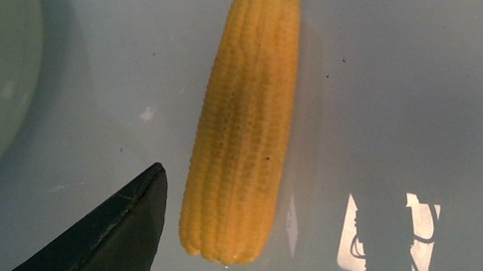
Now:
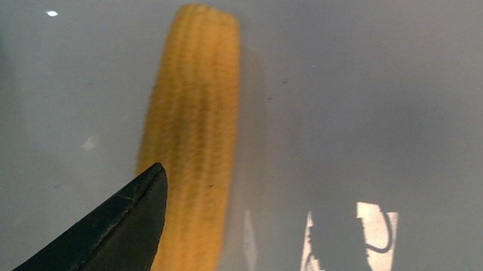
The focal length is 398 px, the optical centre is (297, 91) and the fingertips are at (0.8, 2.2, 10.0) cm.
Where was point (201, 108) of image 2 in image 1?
[261, 81]
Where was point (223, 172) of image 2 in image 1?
[279, 146]
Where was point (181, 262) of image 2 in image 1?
[236, 230]
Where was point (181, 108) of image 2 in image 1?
[242, 80]
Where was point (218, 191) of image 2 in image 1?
[273, 164]
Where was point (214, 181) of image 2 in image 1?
[270, 154]
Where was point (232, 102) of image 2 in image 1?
[291, 77]
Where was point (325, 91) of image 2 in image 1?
[381, 73]
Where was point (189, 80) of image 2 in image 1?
[251, 53]
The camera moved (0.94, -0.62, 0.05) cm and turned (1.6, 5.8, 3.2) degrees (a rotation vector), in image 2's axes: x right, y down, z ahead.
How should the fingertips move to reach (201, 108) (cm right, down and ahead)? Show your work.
Match in image 1: (261, 81)
Lens distortion: small
With the camera's turn undone = (261, 81) rotated by (-1.6, -5.8, -3.2) degrees = (220, 95)
Disparity in x = 220 - 201 = 19 px
Pixels from centre = 220 - 297 = -77 px
Depth = (focal length · move right - pixels from centre · move ahead) / disparity = (398 · 0.94 - (-77) · 0.05) / 19 = (374.12 - (-3.85)) / 19 = 377.97 / 19 = 19.9 cm
Right of the camera = (x - centre x) · depth / focal length = (201 - 297) · 19.9 / 398 = -4.8 cm
Down from the camera = (y - centre y) · depth / focal length = (108 - 91) · 19.9 / 398 = 0.8 cm
Offset = (right, down, depth) - fingertips = (-4.8, 0.8, 19.9) - (0.8, 2.2, 10.0) = (-5.6, -1.4, 9.9) cm
Between the fingers? no
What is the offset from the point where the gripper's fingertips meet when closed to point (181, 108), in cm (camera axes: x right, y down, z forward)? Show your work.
Match in image 1: (242, 80)
Lens distortion: small
With the camera's turn undone = (242, 80) rotated by (-1.6, -5.8, -3.2) degrees = (200, 95)
Disparity in x = 200 - 181 = 19 px
Pixels from centre = 200 - 297 = -97 px
Depth = (focal length · move right - pixels from centre · move ahead) / disparity = (398 · 0.94 - (-97) · 0.05) / 19 = (374.12 - (-4.85)) / 19 = 378.97 / 19 = 19.9 cm
Right of the camera = (x - centre x) · depth / focal length = (181 - 297) · 19.9 / 398 = -5.8 cm
Down from the camera = (y - centre y) · depth / focal length = (108 - 91) · 19.9 / 398 = 0.8 cm
Offset = (right, down, depth) - fingertips = (-5.8, 0.8, 19.9) - (0.8, 2.2, 10.0) = (-6.6, -1.4, 9.9) cm
Between the fingers? no
